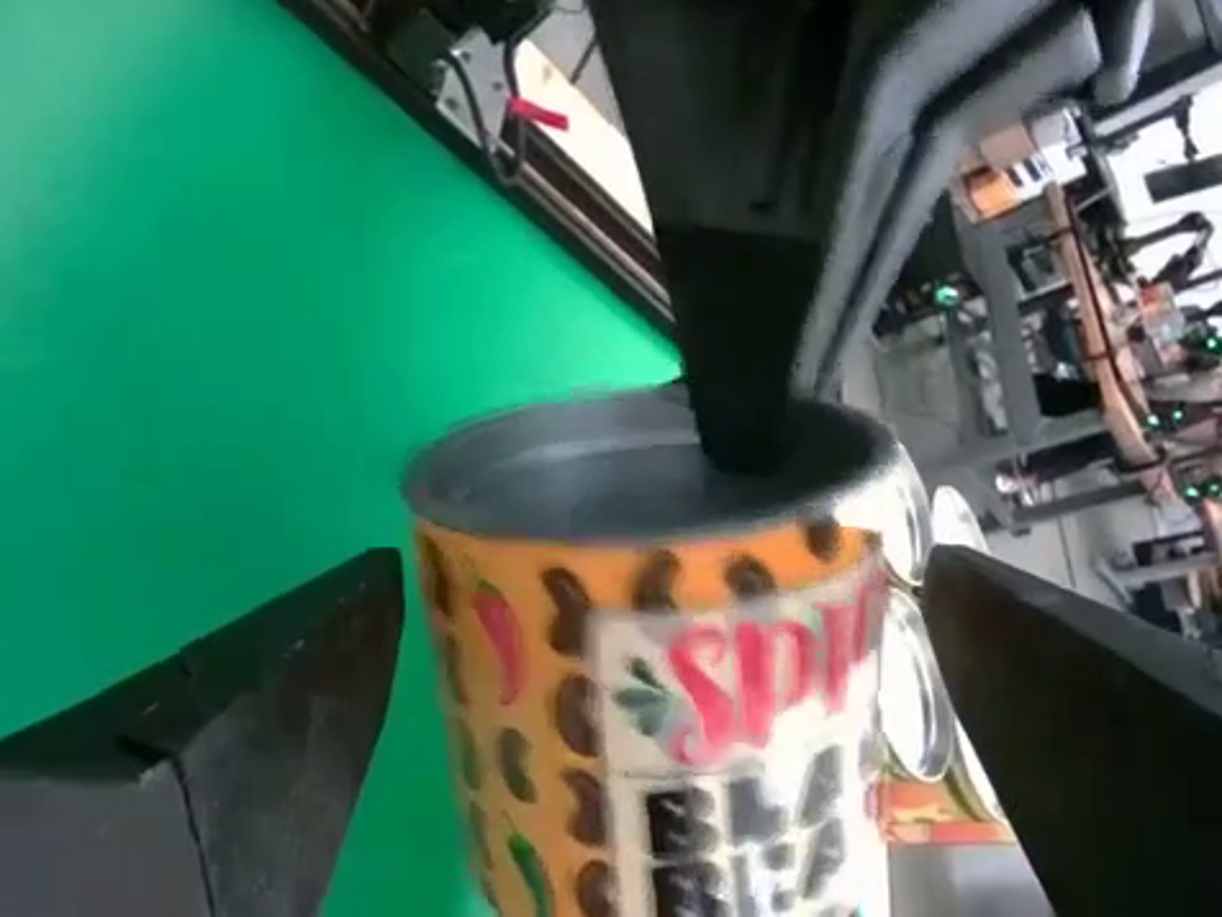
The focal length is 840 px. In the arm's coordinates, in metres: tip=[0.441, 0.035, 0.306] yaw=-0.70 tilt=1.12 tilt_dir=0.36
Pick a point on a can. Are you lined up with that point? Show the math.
Can: pixel (658, 592)
Going straight down, the gripper lands at: (685, 591)
Offset right in the image ≈ -0.015 m
Offset up in the image ≈ -0.006 m
Image right, in the arm's axes = (cos(yaw), sin(yaw)) = (cos(-0.70), sin(-0.70)) = (0.765, -0.644)
Image up, in the arm's axes = (-sin(yaw), cos(yaw)) = (0.644, 0.765)
Move = offset right × image right + offset up × image up = -0.015 × (0.765, -0.644) + (-0.006) × (0.644, 0.765) = (-0.015, 0.005) m
Target = tip + move = (0.441, 0.035) + (-0.015, 0.005) = (0.426, 0.040) m
Distance to move = √((-0.015)² + 0.005²) = 0.016 m
Lined up (within 0.02 m)? 0.016 < 0.02, so yes
